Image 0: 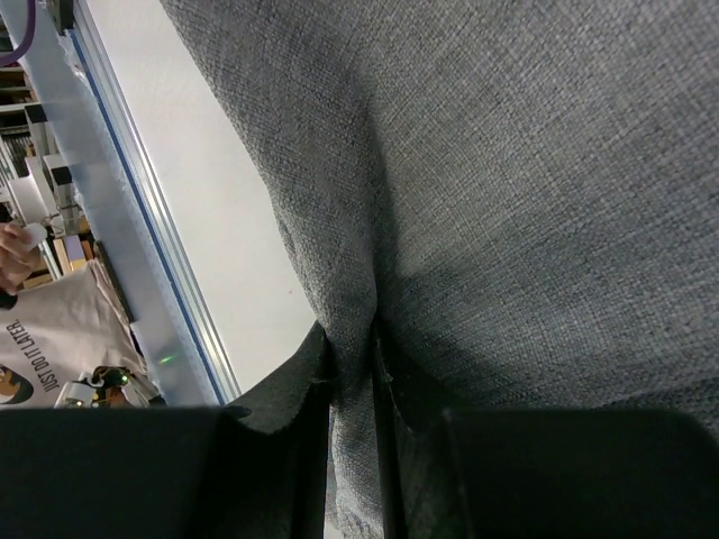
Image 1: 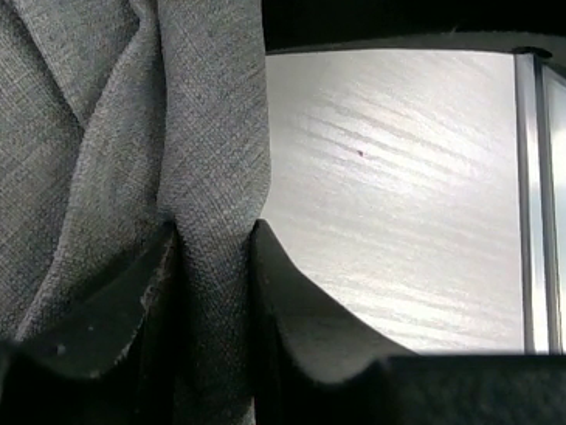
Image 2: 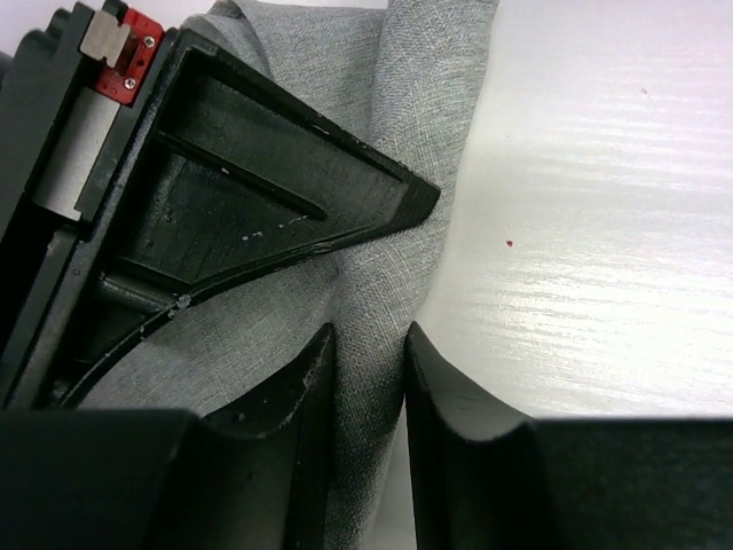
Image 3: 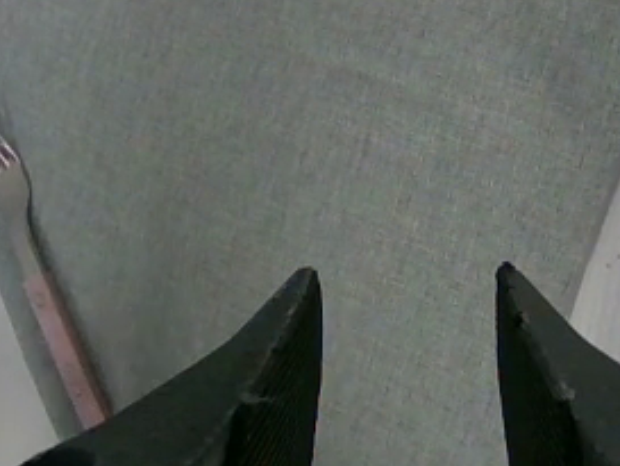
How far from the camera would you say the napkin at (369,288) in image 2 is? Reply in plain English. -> I'd estimate 0.144 m.
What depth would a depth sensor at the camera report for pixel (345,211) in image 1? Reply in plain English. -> That's 0.199 m.
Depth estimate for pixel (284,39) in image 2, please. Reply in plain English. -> About 0.190 m from the camera.
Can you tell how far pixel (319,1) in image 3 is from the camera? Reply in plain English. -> Roughly 0.369 m.
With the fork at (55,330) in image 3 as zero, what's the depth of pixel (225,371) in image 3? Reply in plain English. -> Around -0.342 m, I think.
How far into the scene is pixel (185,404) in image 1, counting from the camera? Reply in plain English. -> Looks like 0.138 m.
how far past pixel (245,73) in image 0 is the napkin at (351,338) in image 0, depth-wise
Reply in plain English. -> It's 0.023 m farther away.
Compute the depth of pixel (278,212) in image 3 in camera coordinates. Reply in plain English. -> It's about 0.385 m away.
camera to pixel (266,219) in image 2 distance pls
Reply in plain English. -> It's 0.133 m away.
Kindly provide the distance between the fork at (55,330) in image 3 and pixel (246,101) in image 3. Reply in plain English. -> Estimated: 0.150 m.
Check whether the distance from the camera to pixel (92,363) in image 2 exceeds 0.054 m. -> Yes.
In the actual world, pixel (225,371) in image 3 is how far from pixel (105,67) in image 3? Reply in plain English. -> Straight line: 0.348 m.
